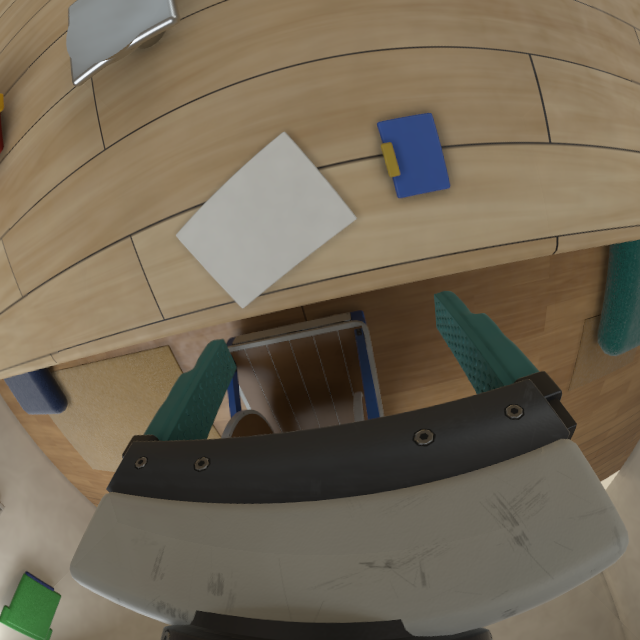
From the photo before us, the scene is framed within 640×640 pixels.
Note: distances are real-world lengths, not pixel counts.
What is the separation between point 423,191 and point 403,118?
0.217 ft

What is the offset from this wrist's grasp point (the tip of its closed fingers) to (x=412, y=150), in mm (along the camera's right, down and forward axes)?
(73, -149, 63)

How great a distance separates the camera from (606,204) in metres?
0.218

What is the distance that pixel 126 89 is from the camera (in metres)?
0.188

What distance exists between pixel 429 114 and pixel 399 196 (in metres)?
0.080

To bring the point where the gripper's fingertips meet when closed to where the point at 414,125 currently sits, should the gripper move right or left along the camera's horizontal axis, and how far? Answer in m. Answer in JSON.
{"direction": "right", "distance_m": 0.074}

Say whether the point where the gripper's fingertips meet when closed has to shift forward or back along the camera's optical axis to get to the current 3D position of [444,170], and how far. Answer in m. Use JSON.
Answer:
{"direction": "forward", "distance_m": 0.067}

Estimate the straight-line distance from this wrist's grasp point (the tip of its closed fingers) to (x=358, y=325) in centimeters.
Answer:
87.2

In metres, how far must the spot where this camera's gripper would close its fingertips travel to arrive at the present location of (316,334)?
0.884

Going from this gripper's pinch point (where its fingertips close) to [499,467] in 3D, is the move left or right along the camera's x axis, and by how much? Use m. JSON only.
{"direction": "right", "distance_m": 0.027}

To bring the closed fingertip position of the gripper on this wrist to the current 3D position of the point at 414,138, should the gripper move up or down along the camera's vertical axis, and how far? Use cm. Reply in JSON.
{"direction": "up", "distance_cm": 15.8}

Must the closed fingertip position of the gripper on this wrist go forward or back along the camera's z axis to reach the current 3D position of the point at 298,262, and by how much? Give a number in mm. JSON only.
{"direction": "forward", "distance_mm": 114}

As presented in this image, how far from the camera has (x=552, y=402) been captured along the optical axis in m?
0.063

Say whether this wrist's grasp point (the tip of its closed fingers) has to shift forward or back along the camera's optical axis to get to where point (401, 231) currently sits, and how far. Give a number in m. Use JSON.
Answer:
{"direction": "forward", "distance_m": 0.101}

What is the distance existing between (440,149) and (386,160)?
0.050 metres

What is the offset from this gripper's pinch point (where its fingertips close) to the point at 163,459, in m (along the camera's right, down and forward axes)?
(-0.045, 0.029, -0.088)

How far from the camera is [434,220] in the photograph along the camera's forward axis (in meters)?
0.248

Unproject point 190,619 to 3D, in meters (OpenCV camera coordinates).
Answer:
(-0.021, 0.049, 0.028)

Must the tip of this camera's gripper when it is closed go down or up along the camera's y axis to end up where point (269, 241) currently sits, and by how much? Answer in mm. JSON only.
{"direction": "up", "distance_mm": 77}

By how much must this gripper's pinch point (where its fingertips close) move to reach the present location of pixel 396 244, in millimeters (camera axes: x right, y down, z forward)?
(65, -75, 107)
